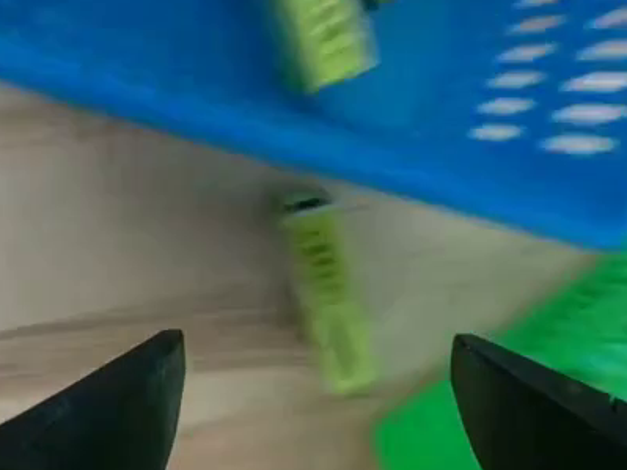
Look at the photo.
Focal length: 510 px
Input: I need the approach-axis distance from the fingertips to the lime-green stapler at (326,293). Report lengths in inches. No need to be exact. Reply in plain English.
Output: Something like 2 in.
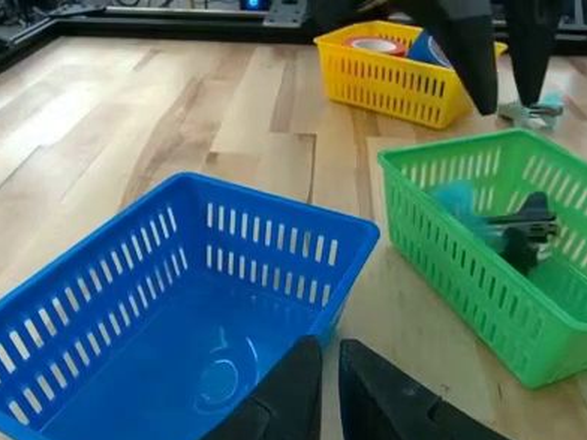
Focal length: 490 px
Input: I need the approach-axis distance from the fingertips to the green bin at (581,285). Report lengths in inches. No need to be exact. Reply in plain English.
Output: Something like 7 in.
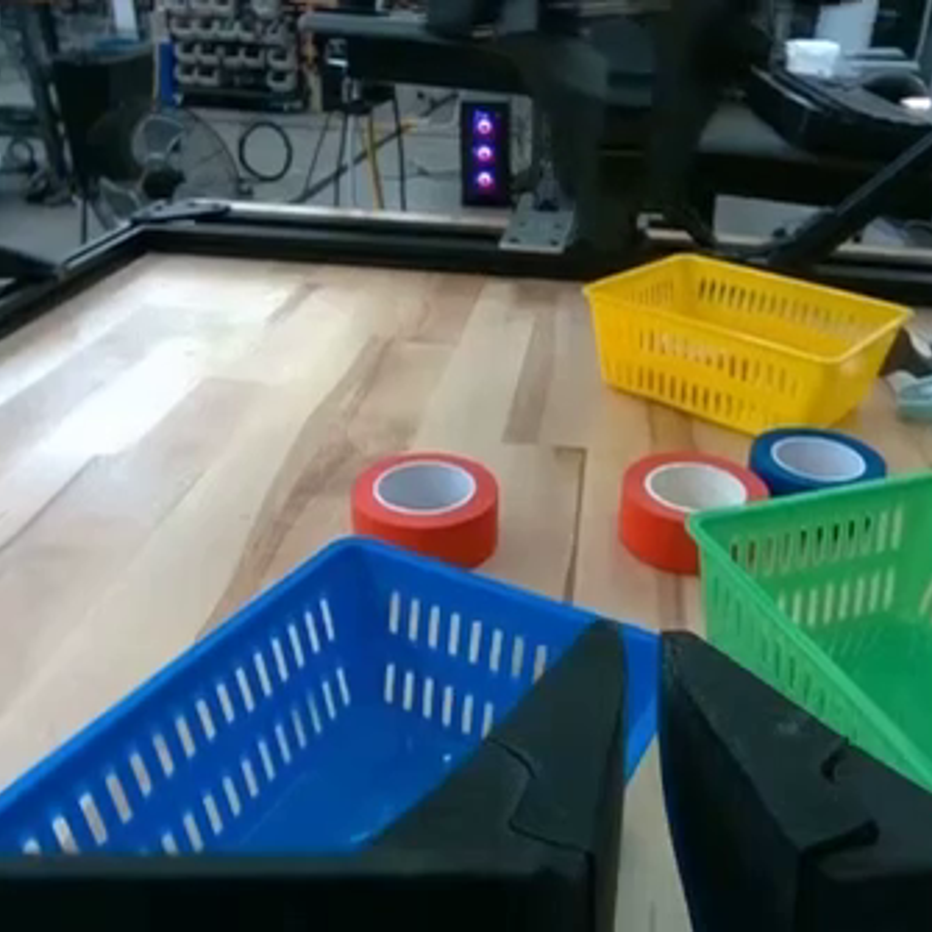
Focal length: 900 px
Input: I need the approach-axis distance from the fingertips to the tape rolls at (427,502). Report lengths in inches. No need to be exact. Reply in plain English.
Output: Something like 11 in.
